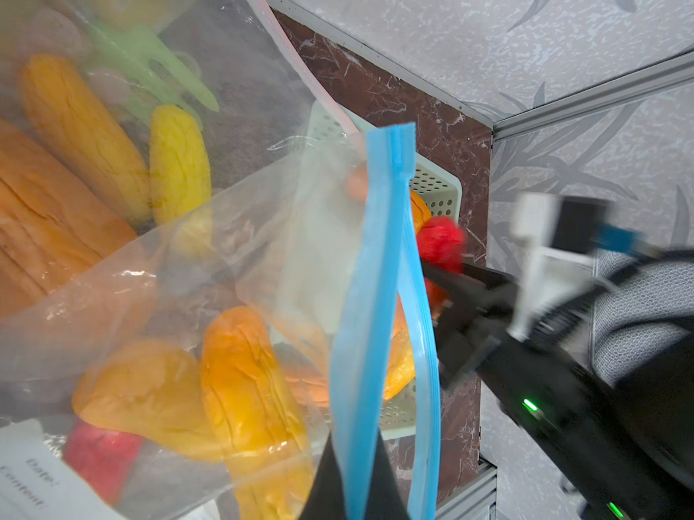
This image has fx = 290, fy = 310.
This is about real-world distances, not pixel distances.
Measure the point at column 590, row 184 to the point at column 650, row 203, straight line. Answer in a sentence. The distance from the point at column 590, row 184 to the point at column 650, row 203 is 9.3 centimetres.
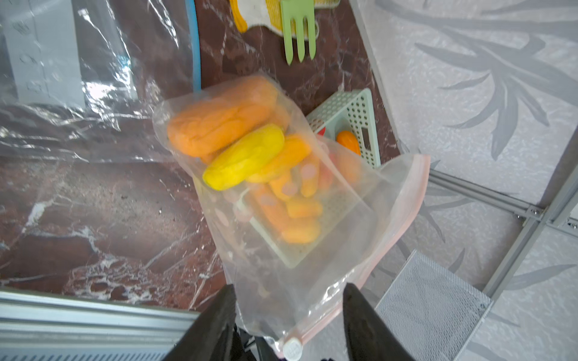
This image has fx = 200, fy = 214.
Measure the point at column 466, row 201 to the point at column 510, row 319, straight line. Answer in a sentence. The distance from the point at column 466, row 201 to the point at column 510, row 319 is 30.7 centimetres.
